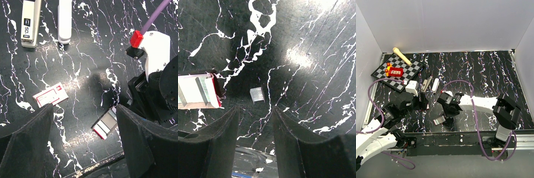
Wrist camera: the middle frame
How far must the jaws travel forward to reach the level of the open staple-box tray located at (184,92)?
2.3cm

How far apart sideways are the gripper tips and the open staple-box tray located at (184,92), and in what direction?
Left by 8.0cm

